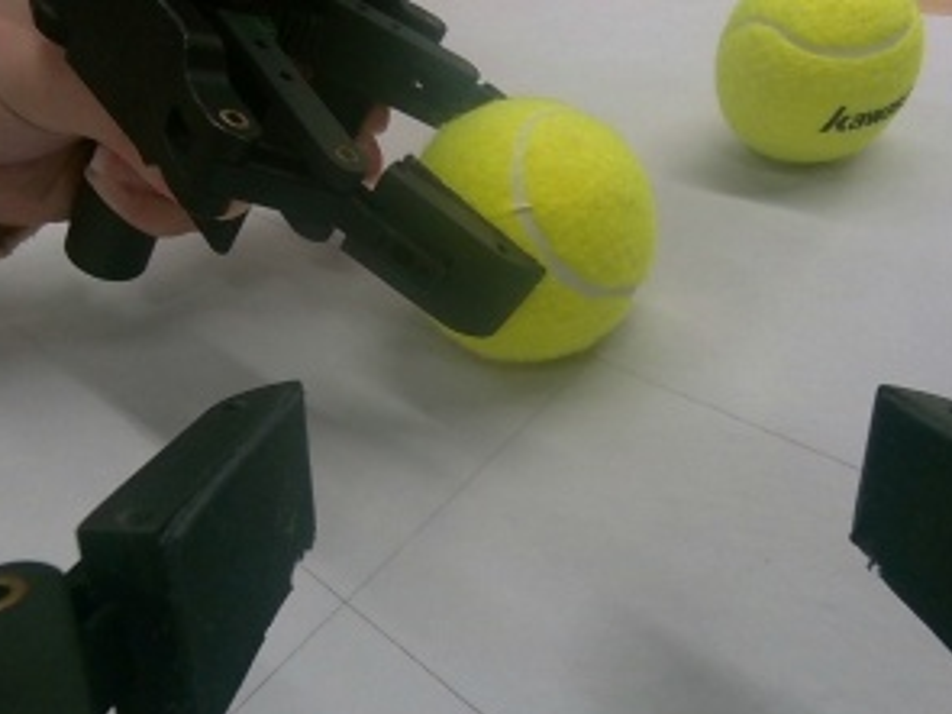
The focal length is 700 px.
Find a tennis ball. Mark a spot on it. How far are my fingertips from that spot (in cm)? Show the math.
Where the fingertips would meet: pixel (573, 428), depth ≈ 11.2 cm
Tennis ball: pixel (530, 159), depth ≈ 15.6 cm
Ahead = object depth - fingertip depth = 15.6 - 11.2 = 4.4 cm
Right of the fingertips ≈ -0.6 cm
Down from the fingertips ≈ -5.7 cm
Straight-line distance = √(ahead² + right² + down²) = √(4.4² + (-0.6)² + (-5.7)²) = 7.2 cm
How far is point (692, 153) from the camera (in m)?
0.276
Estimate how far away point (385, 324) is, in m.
0.219
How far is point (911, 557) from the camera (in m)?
0.080
